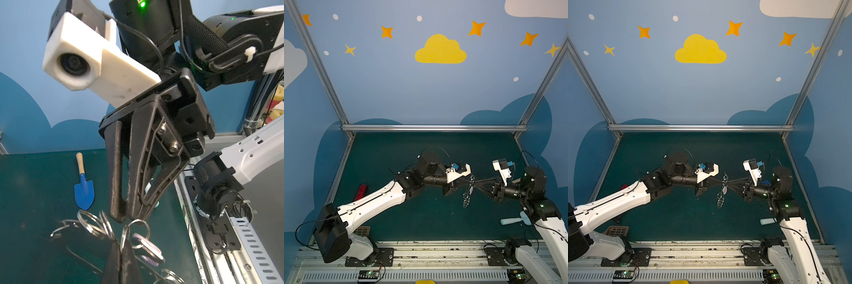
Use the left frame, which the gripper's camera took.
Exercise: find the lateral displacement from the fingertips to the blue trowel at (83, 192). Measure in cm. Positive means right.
-10.1
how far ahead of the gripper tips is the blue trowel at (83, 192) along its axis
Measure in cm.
33.0
